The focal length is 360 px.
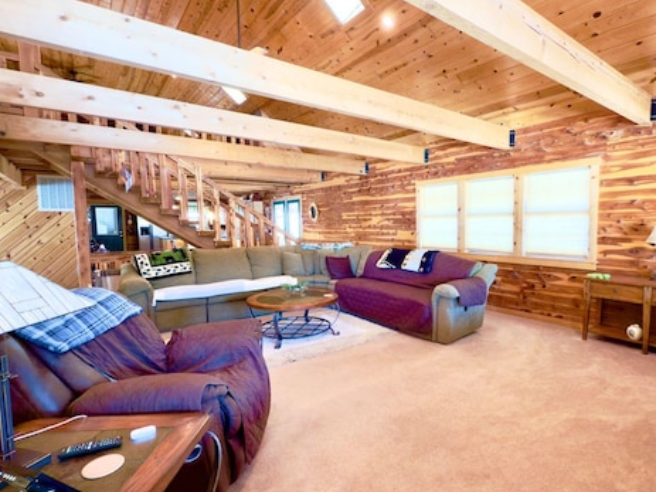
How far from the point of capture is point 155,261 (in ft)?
16.3

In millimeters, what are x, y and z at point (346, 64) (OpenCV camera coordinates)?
(261, -2170, 4305)

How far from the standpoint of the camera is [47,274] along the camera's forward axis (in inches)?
305

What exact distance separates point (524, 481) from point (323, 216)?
7327 mm

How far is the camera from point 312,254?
19.8 ft

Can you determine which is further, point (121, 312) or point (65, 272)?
point (65, 272)

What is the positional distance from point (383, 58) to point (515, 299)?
135 inches

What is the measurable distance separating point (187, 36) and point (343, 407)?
104 inches

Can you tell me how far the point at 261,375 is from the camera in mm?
2185

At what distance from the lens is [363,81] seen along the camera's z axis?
14.8ft

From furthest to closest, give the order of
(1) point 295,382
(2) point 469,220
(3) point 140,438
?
(2) point 469,220 > (1) point 295,382 > (3) point 140,438

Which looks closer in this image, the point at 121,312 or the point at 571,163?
the point at 121,312

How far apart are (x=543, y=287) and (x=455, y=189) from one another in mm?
1931

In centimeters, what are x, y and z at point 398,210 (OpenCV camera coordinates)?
(134, -64, 639)

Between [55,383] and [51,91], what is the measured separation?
104 inches

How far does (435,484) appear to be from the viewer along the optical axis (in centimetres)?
169

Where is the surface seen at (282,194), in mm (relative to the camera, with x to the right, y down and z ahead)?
(-1206, -1480, 10689)

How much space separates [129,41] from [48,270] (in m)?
6.99

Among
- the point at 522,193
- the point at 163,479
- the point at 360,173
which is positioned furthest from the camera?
the point at 360,173

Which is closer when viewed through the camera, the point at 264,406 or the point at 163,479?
the point at 163,479

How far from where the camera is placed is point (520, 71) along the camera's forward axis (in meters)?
3.40

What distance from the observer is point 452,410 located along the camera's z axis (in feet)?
7.64

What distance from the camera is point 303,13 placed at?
12.9ft
